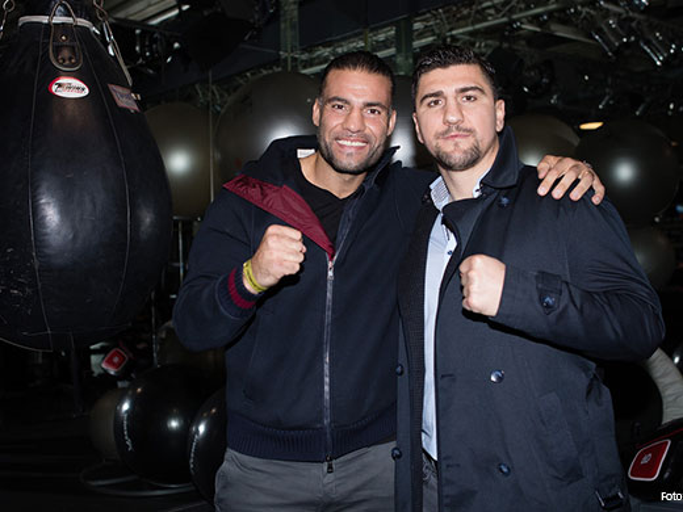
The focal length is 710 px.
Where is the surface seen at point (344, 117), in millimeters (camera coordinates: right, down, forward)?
(8, -339, 1730)

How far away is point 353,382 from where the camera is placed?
1644 mm

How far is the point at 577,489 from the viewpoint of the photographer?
1.30 m

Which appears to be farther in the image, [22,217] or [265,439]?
[265,439]

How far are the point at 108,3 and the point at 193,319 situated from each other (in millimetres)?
4983

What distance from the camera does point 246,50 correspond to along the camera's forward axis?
17.3 feet

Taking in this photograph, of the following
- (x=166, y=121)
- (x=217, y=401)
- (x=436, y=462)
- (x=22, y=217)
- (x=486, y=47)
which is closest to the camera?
(x=22, y=217)

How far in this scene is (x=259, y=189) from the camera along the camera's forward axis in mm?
1746

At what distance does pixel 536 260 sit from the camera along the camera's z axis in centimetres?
133

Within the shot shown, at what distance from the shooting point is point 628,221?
4.70 meters

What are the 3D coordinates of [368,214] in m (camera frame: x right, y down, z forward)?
(0.07, -0.10, 1.74)

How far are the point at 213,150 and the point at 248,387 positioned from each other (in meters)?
1.85

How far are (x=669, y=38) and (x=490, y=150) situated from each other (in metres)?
5.94

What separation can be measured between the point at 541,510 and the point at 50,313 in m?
0.97

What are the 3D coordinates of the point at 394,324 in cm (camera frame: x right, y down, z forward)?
(13, 17, 171)

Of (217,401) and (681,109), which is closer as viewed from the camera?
(217,401)

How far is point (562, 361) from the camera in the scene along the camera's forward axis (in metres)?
1.34

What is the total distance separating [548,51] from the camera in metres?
8.11

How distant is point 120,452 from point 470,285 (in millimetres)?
2681

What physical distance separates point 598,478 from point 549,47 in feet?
27.5

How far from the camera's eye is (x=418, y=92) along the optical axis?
5.10ft

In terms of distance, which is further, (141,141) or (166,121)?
(166,121)

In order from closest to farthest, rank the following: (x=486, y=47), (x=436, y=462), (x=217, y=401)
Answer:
(x=436, y=462) < (x=217, y=401) < (x=486, y=47)
